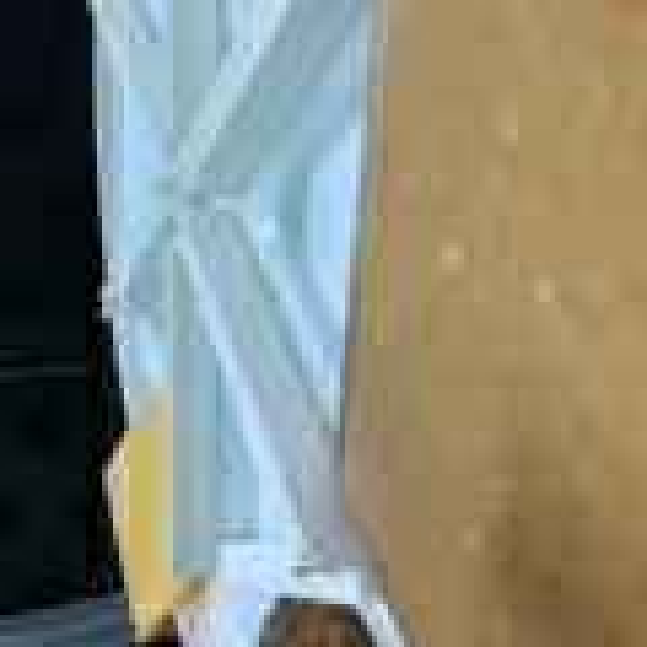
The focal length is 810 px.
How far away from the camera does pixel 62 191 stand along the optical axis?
0.592m

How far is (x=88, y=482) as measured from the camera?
69.7 cm

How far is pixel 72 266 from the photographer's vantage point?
616 mm

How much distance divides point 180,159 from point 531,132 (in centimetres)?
11.3

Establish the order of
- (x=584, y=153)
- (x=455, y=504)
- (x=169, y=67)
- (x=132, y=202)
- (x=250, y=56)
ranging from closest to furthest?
1. (x=584, y=153)
2. (x=455, y=504)
3. (x=250, y=56)
4. (x=169, y=67)
5. (x=132, y=202)

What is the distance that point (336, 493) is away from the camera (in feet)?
0.409

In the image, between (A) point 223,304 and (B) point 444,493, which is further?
(A) point 223,304

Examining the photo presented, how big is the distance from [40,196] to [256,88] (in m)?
0.509

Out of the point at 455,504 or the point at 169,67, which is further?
the point at 169,67

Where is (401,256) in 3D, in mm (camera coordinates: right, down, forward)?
(6, -10, 91)

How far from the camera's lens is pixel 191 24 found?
0.528ft

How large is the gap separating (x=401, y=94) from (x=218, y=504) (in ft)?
0.423

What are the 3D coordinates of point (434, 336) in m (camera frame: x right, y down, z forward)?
(0.009, -0.001, 0.083)

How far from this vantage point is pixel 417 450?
0.088m

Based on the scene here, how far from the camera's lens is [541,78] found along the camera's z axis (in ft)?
0.201

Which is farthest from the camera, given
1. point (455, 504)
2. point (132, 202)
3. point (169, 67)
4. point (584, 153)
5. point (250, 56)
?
point (132, 202)

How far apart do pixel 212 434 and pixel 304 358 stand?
2.14 inches

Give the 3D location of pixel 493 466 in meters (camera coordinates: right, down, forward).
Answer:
(0.012, 0.010, 0.071)

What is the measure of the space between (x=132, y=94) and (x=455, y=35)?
135 millimetres

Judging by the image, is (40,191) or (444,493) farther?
(40,191)

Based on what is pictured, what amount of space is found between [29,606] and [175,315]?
2.074 feet

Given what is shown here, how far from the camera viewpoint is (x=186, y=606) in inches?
9.61

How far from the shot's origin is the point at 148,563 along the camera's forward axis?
9.88 inches
